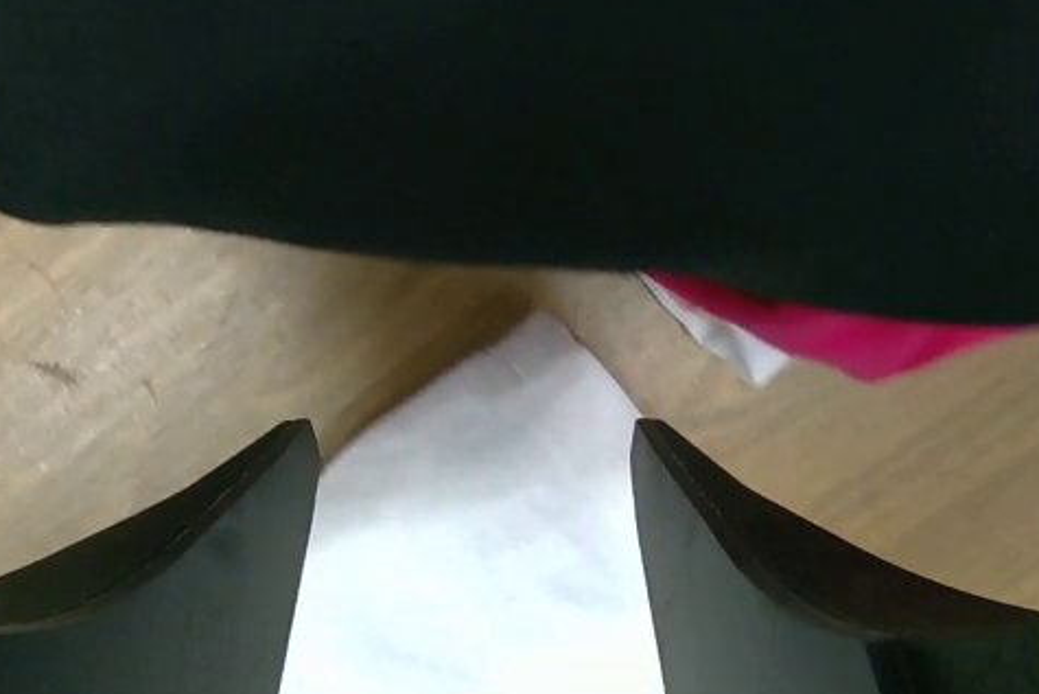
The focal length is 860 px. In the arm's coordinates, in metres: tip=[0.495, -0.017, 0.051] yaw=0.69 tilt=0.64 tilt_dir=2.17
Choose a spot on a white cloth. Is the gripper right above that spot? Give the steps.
White cloth: pixel (471, 690)
Going straight down, the gripper lands at: (464, 385)
Error right in the image ≈ 0.000 m
Error up in the image ≈ -0.077 m
Image right, in the arm's axes = (cos(yaw), sin(yaw)) = (cos(0.69), sin(0.69)) = (0.771, 0.637)
Image up, in the arm's axes = (-sin(yaw), cos(yaw)) = (-0.637, 0.771)
Move = error right · image right + error up · image up = 0.000 · (0.771, 0.637) + (-0.077) · (-0.637, 0.771) = (0.049, -0.059) m
Target = tip + move = (0.495, -0.017) + (0.049, -0.059) = (0.544, -0.076) m
Length of the move = √(0.049² + (-0.059)²) = 0.077 m
Lined up (within 0.02 m)? 0.077 ≥ 0.02, so no
